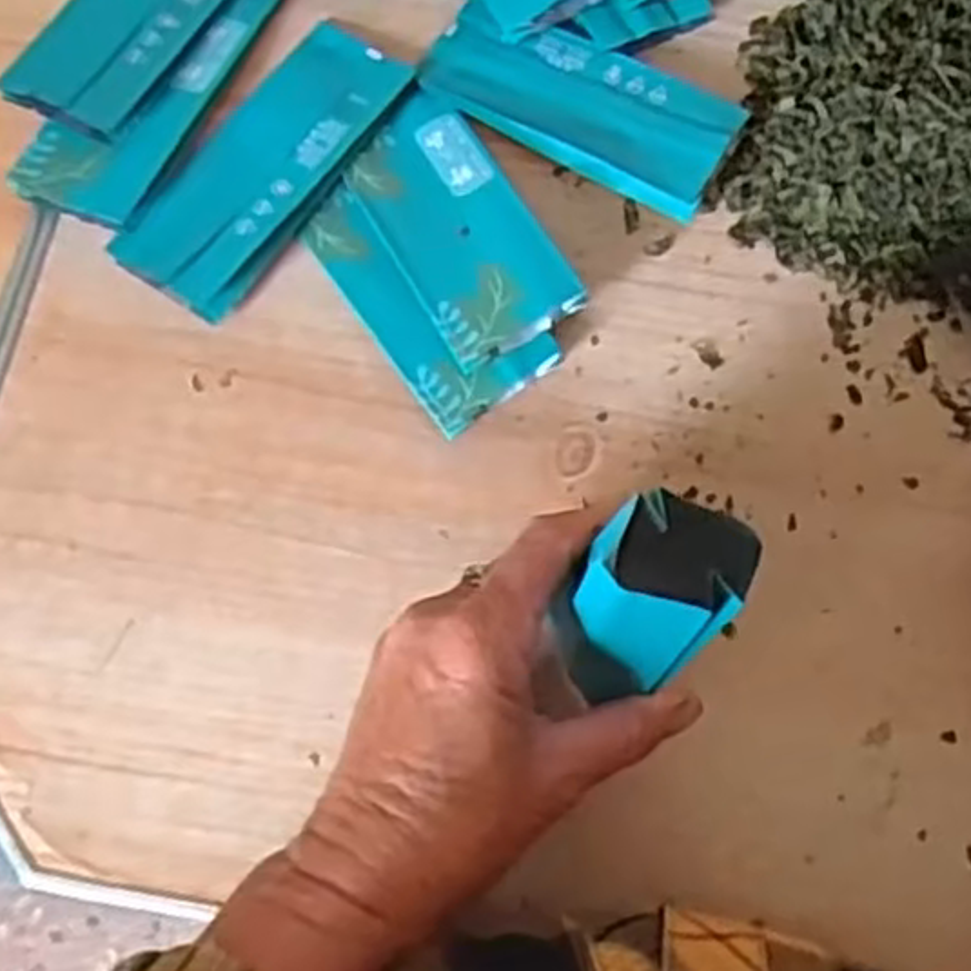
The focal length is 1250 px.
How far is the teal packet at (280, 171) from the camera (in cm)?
50.3
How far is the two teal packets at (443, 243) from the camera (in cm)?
49.0
